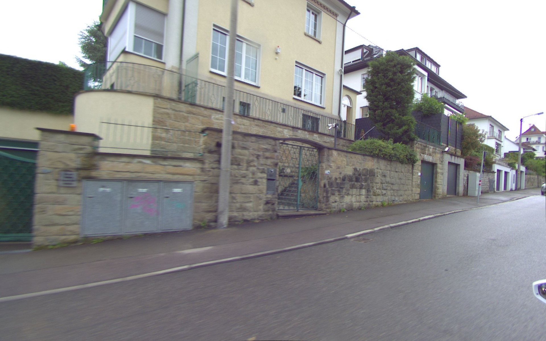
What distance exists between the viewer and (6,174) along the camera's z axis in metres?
6.35

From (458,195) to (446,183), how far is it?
5.04 feet

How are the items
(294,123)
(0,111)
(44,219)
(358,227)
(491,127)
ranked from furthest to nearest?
1. (491,127)
2. (294,123)
3. (0,111)
4. (358,227)
5. (44,219)

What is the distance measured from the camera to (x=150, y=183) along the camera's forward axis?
6.89 metres

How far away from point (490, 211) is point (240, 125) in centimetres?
1104

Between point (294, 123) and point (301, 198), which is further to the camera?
point (294, 123)

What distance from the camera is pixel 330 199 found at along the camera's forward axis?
1048 cm

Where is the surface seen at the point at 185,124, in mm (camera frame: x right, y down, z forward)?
(-3269, -1678, 10262)

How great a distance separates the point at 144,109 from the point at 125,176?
11.8ft

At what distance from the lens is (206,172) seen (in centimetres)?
763

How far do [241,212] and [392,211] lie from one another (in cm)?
602

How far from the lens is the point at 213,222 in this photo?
7.72 meters

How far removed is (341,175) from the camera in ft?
36.0

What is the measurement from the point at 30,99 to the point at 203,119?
19.0 ft

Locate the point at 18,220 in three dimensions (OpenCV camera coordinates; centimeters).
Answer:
(-586, 105, 641)

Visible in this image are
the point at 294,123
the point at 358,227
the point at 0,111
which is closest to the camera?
the point at 358,227

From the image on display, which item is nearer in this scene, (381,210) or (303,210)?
(303,210)

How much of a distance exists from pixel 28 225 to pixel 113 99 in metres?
4.42

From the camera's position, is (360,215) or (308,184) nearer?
(360,215)

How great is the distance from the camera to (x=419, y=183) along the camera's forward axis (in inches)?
638

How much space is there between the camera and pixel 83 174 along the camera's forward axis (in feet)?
20.3

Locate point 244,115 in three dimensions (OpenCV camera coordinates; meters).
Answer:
(-1.31, -2.32, 11.89)

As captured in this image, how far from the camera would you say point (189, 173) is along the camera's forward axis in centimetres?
736
